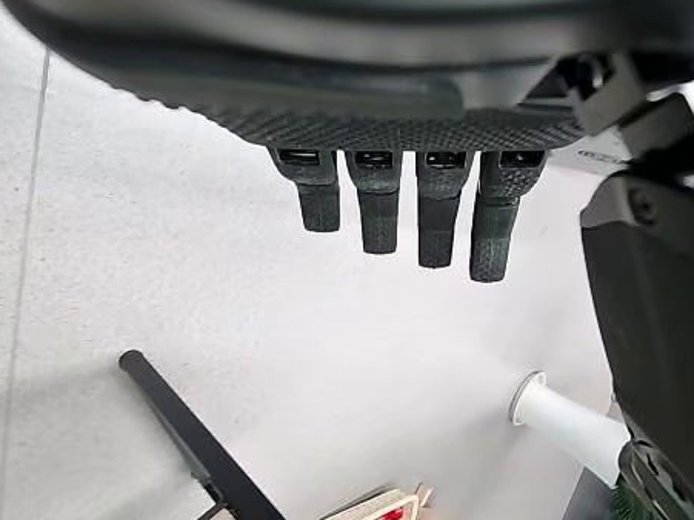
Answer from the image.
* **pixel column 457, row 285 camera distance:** 112 centimeters
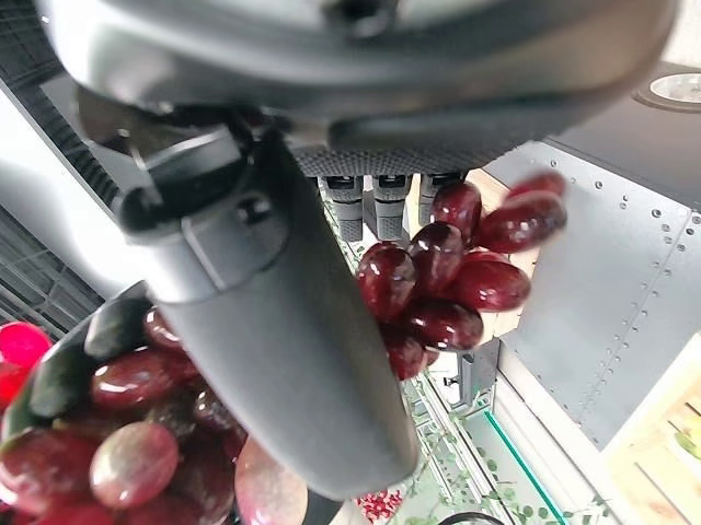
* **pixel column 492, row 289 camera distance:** 10 centimeters
